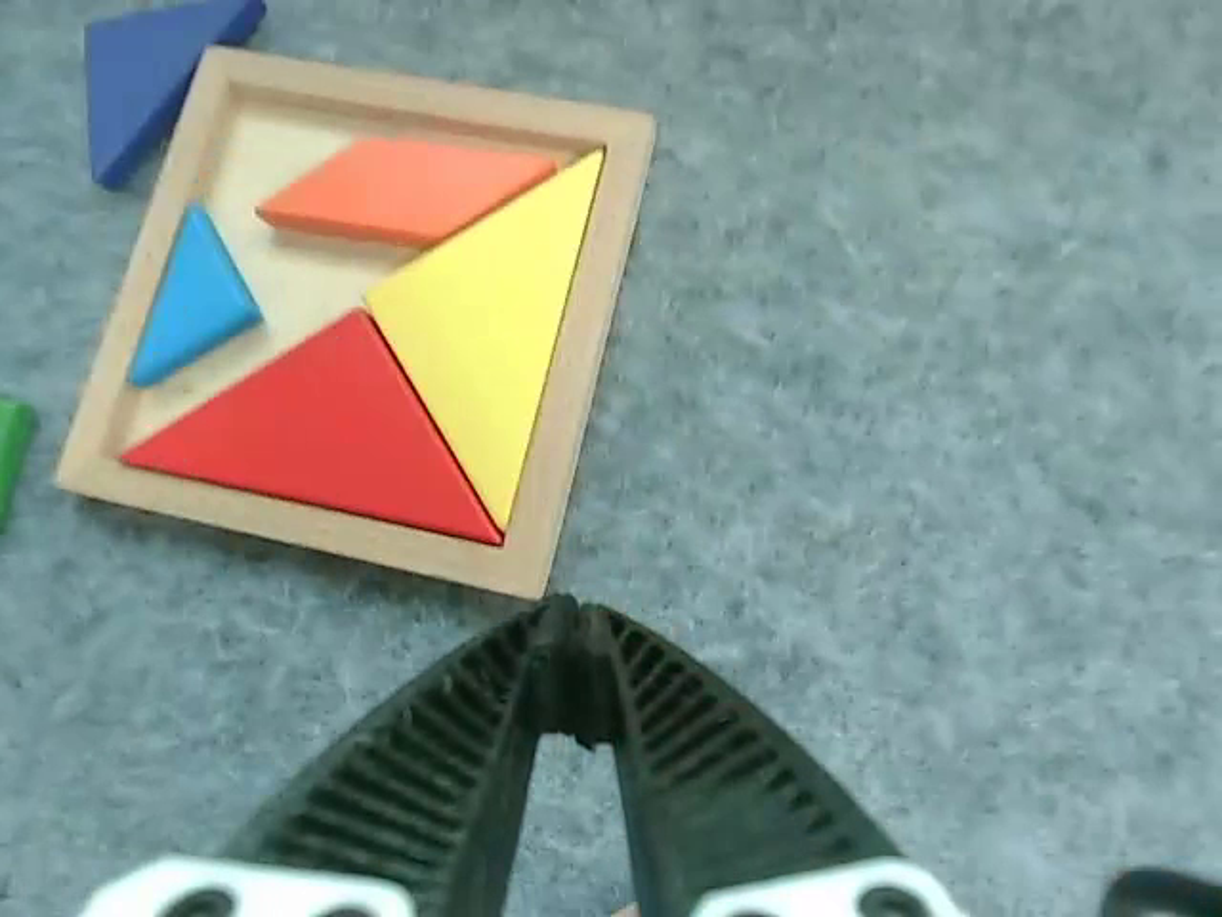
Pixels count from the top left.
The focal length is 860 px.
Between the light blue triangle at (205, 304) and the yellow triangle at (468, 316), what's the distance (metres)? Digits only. 0.066
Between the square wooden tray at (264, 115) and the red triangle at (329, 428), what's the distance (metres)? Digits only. 0.091
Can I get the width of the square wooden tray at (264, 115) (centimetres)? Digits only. 12.0
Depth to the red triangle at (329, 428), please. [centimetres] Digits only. 20.0
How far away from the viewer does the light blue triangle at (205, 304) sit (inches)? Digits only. 8.3
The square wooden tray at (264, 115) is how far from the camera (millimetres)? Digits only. 226
